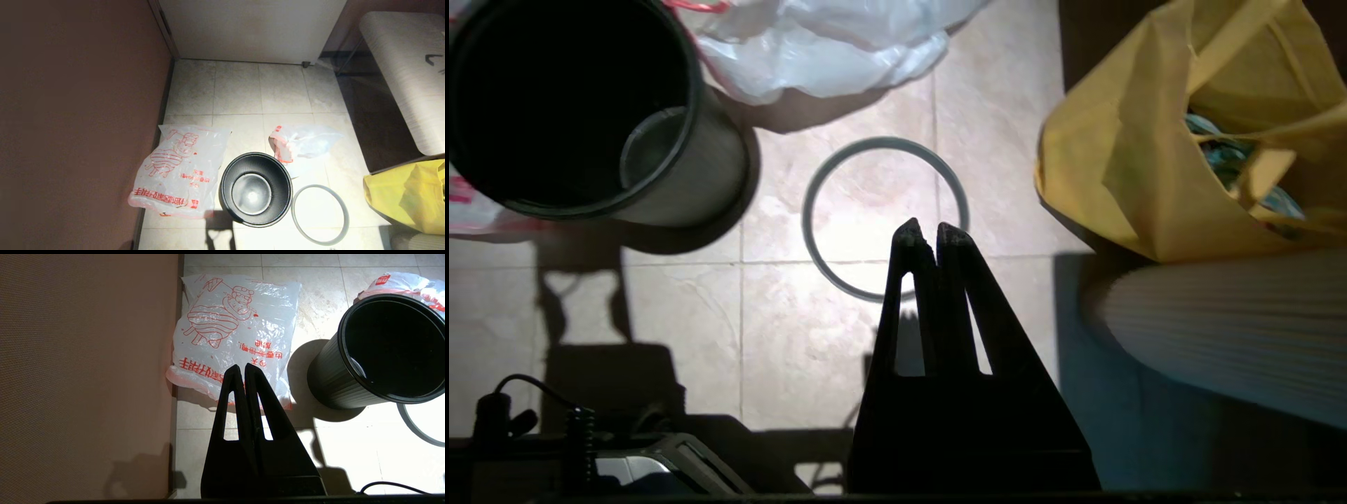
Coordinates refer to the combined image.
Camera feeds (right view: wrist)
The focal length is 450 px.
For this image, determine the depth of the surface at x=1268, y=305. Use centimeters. 35.8 cm or so.
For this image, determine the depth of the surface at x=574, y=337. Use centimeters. 68.1 cm or so.
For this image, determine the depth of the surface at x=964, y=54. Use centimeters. 73.8 cm or so.
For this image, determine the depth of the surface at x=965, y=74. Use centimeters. 73.6 cm or so.
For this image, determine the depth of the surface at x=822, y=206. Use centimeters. 70.9 cm or so.
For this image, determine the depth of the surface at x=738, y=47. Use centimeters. 52.5 cm or so.
